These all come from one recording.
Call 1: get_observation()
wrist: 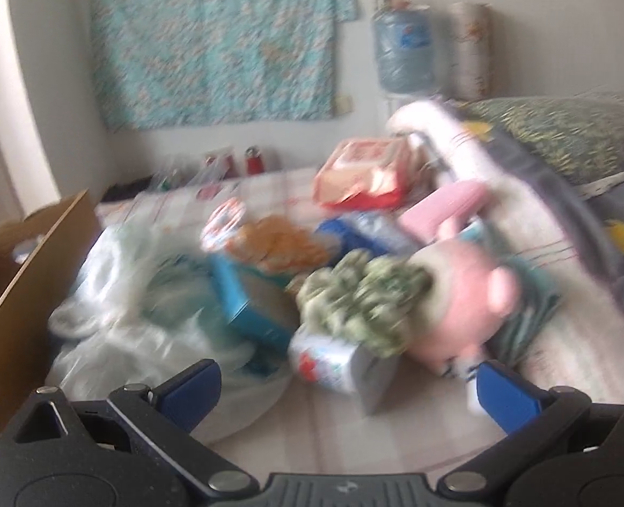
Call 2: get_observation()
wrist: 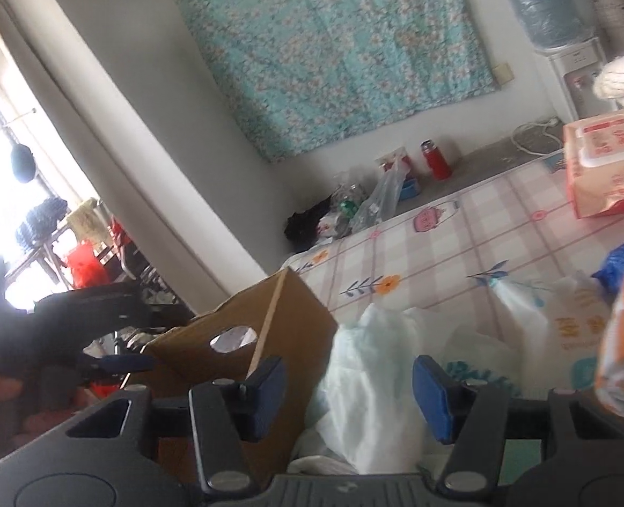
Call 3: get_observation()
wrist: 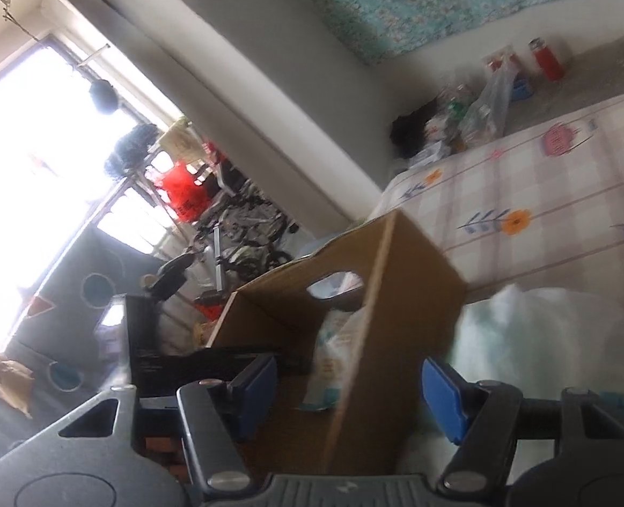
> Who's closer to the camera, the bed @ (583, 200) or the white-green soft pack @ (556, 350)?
The white-green soft pack.
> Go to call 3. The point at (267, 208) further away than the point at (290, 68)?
Yes.
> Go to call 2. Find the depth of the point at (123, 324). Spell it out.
Thirty centimetres.
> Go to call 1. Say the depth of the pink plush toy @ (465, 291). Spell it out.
Twenty-six centimetres.
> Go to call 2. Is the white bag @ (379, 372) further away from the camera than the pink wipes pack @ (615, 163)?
No.
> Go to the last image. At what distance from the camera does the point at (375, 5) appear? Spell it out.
One hundred fifty-six centimetres.
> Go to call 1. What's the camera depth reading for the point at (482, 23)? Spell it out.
One hundred forty-nine centimetres.
